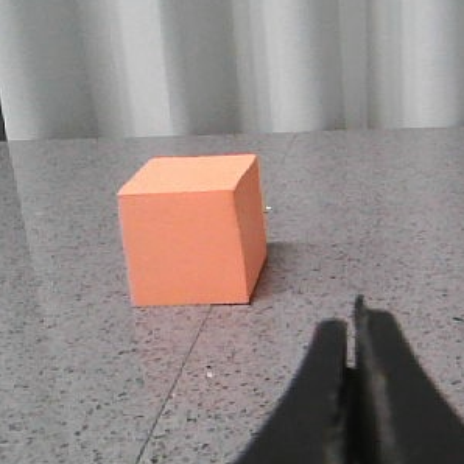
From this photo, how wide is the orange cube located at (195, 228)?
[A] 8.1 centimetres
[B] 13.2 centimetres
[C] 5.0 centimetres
A
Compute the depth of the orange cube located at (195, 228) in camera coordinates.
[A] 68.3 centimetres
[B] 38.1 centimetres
B
